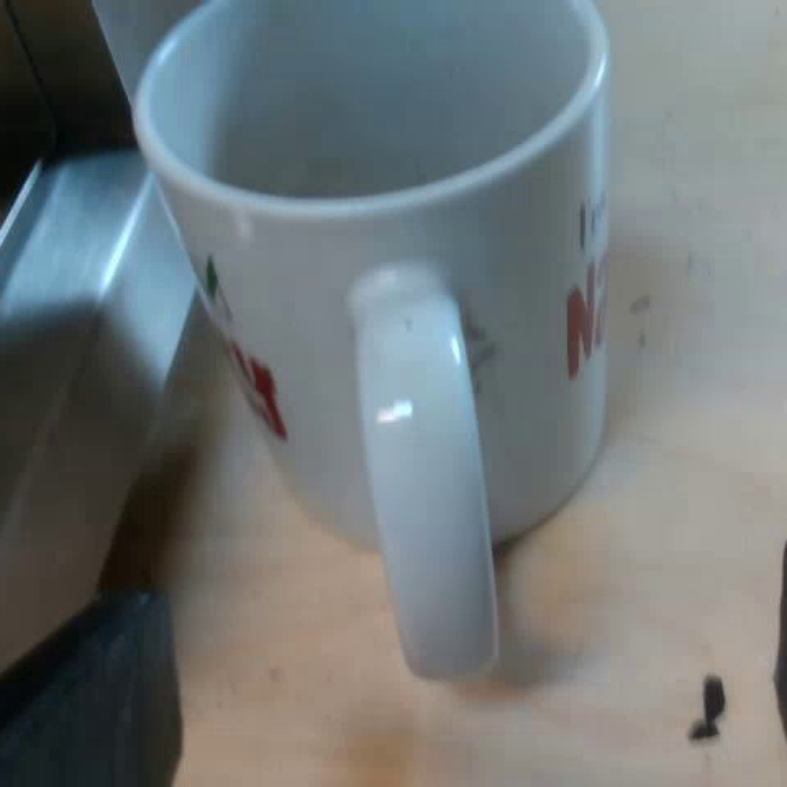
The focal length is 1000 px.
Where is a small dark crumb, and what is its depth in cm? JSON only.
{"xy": [707, 702], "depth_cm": 19.2}
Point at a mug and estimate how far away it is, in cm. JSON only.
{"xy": [535, 295], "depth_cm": 17.2}
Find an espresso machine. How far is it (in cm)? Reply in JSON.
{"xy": [43, 328], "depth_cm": 20.0}
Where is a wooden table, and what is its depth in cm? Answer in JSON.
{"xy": [781, 246], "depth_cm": 27.4}
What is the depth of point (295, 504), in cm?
23.0
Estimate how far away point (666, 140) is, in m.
0.309
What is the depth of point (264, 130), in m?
0.202
